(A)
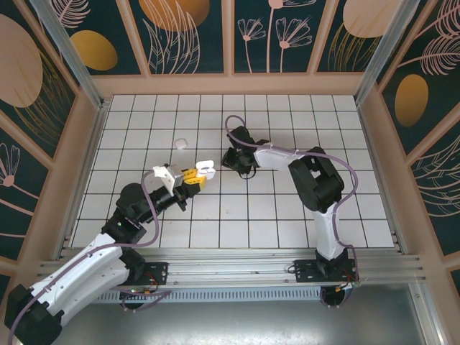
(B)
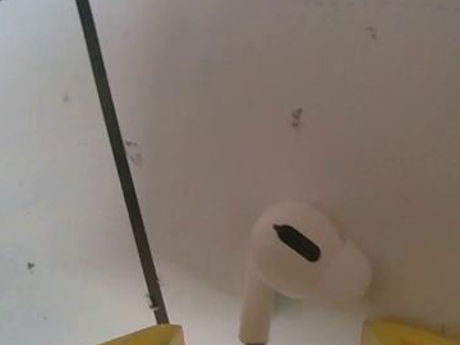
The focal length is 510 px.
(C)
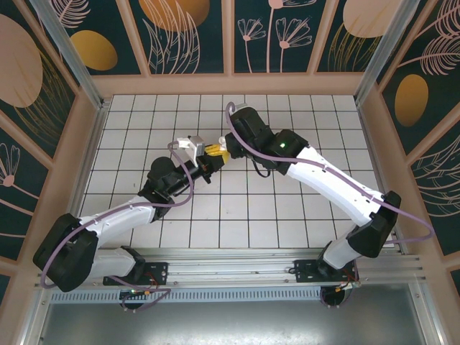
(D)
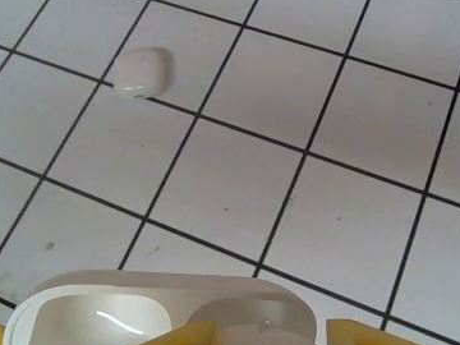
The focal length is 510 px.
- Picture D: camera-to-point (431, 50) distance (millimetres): 433
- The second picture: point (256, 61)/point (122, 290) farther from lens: point (122, 290)
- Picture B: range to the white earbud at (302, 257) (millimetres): 90
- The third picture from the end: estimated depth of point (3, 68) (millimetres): 128
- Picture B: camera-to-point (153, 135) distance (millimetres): 108
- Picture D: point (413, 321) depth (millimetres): 354
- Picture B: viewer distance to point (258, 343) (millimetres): 103
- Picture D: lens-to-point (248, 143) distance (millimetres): 423
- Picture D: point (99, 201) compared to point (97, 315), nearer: point (97, 315)
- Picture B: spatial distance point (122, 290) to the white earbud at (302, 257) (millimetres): 53
